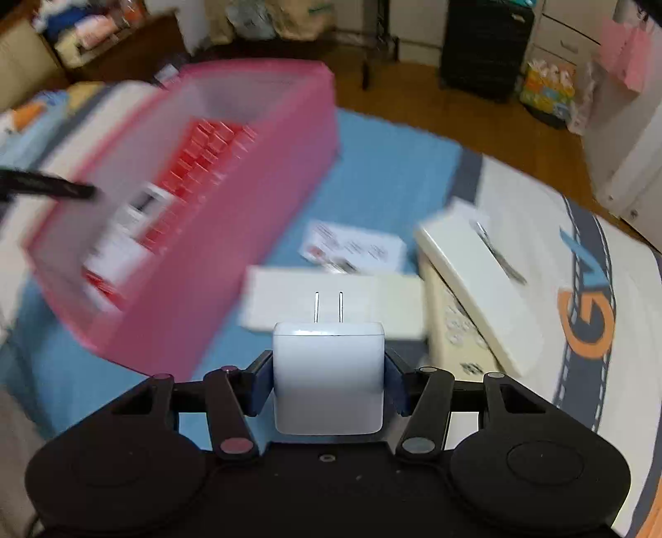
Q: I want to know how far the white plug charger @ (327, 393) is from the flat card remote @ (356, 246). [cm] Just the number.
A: 16.0
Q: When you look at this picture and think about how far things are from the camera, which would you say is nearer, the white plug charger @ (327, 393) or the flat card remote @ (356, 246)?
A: white plug charger
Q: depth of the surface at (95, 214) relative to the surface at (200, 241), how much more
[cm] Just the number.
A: 8.3
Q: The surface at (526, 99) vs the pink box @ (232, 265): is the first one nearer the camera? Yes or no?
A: no
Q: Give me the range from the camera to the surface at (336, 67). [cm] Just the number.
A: 115.0
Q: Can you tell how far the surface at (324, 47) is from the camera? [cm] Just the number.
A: 125.2
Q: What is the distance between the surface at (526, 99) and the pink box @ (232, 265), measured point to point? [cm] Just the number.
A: 149.2
